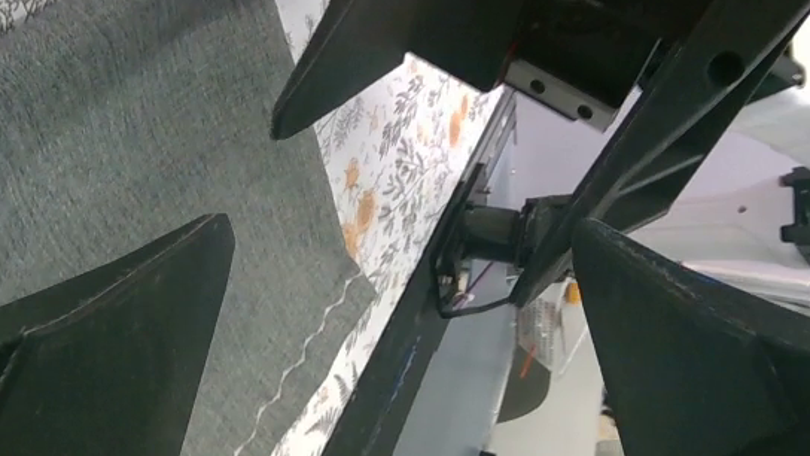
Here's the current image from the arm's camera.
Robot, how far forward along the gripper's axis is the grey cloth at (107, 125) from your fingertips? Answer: 2.2 in
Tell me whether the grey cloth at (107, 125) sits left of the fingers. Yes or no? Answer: yes
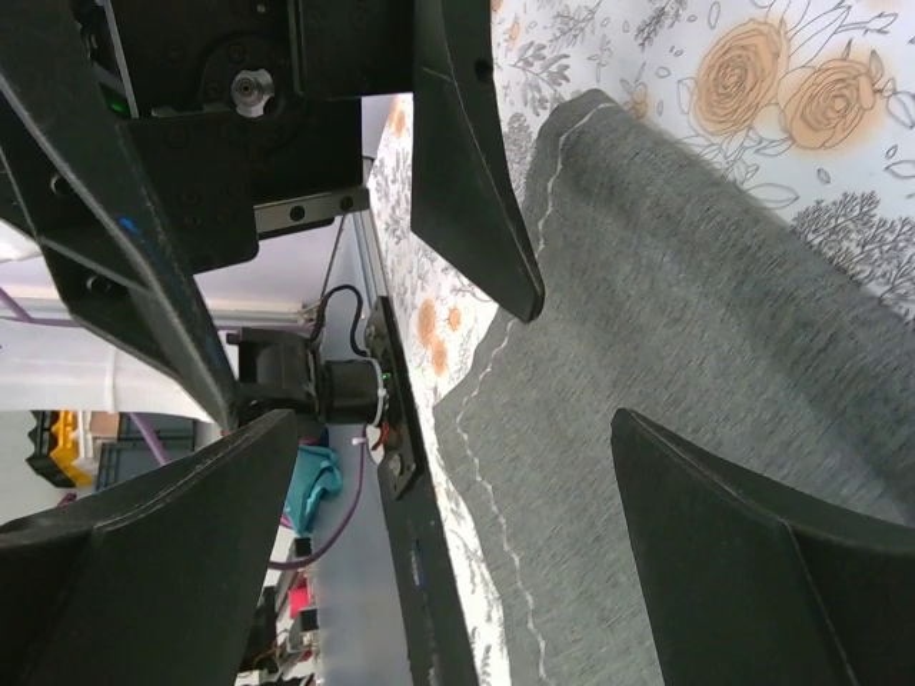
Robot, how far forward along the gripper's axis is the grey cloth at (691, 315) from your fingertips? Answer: 2.6 in
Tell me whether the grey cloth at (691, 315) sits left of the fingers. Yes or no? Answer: no
